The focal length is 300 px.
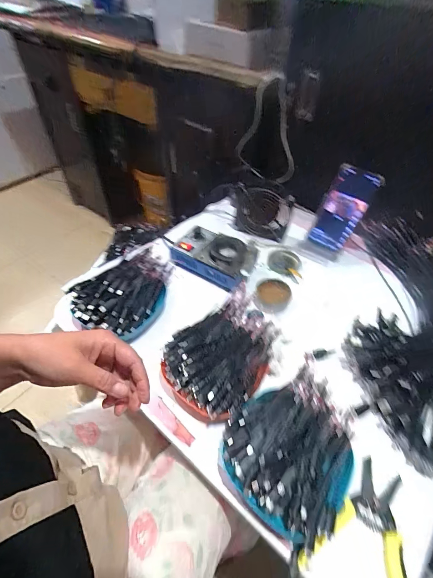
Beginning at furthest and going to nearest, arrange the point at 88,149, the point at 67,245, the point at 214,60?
the point at 67,245 → the point at 88,149 → the point at 214,60

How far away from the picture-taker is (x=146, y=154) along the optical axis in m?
1.114

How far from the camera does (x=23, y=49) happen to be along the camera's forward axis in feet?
3.347

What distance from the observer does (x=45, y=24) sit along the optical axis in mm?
860

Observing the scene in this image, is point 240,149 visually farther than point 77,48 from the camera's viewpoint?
No

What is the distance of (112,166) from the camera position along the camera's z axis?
1272 millimetres

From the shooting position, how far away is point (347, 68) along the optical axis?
0.609 m

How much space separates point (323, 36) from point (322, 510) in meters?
0.744

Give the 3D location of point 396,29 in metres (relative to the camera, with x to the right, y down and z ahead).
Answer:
(0.340, -0.490, 0.560)

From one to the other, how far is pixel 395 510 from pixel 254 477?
0.169m

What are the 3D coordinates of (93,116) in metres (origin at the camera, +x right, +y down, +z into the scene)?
(-0.453, -0.634, 1.091)

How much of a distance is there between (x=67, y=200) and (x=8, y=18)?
728 millimetres

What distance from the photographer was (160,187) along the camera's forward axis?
124.9cm

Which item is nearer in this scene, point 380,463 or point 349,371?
point 380,463

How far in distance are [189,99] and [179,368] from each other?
0.723m

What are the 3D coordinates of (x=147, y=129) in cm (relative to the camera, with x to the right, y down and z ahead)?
(-23.1, -53.0, 98.6)

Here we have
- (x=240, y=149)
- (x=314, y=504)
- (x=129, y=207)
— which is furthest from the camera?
(x=129, y=207)

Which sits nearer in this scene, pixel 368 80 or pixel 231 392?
pixel 231 392

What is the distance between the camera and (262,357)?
0.428 meters

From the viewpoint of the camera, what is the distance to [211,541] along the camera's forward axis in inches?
14.44

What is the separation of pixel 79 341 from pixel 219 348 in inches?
7.33

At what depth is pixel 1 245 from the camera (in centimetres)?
158.5

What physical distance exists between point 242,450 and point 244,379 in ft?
0.300
